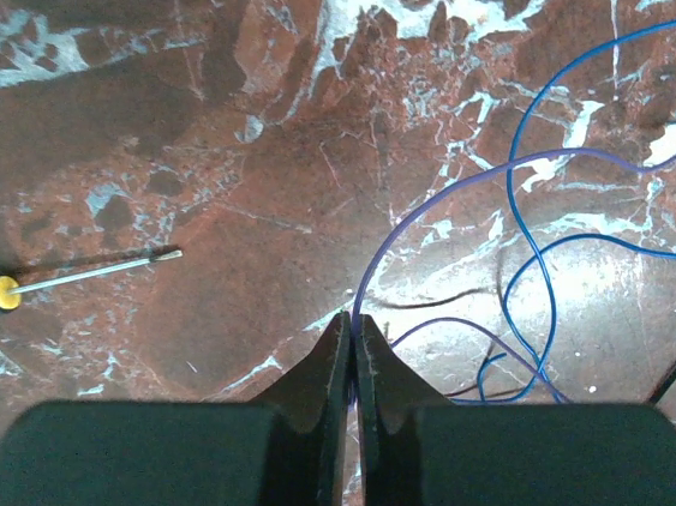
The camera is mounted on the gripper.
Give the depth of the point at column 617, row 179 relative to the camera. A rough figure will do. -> 19 centimetres
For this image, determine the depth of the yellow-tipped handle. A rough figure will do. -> 20 centimetres
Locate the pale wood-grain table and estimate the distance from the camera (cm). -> Can't see any pale wood-grain table
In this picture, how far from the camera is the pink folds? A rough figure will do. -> No pink folds in this image
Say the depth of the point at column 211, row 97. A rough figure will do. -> 18 centimetres
